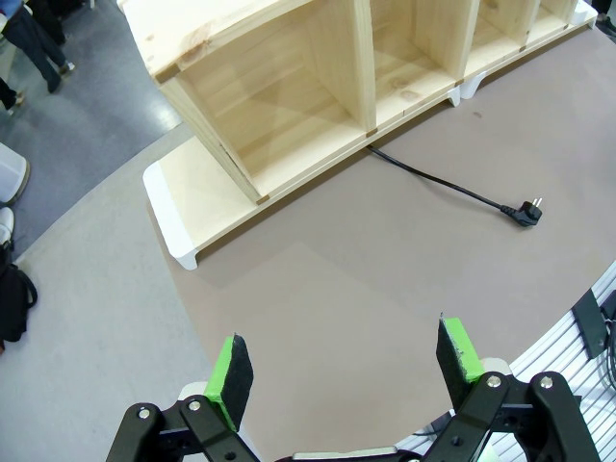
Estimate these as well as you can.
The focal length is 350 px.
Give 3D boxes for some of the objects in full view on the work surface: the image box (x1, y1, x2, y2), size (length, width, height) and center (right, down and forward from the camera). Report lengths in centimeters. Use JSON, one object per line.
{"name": "black power plug", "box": [500, 198, 542, 227], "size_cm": [8.7, 4.2, 3.3], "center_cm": [33.9, -2.8, 46.7]}

